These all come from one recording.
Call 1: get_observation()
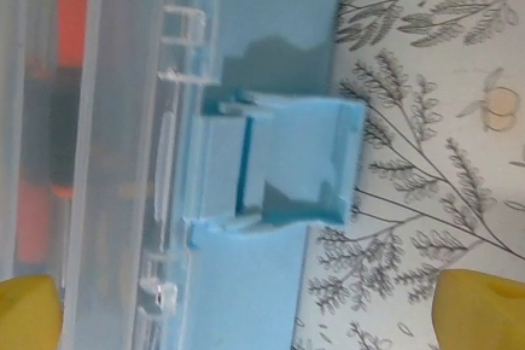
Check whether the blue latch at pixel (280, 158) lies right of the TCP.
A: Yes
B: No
A

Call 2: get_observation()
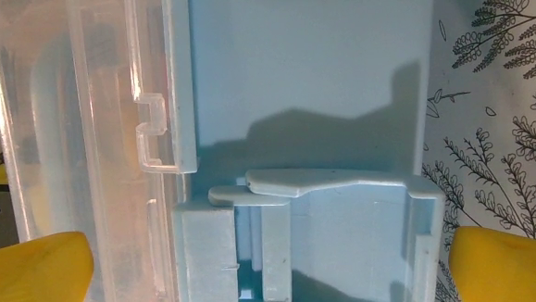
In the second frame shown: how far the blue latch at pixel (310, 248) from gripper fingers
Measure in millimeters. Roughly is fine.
12 mm

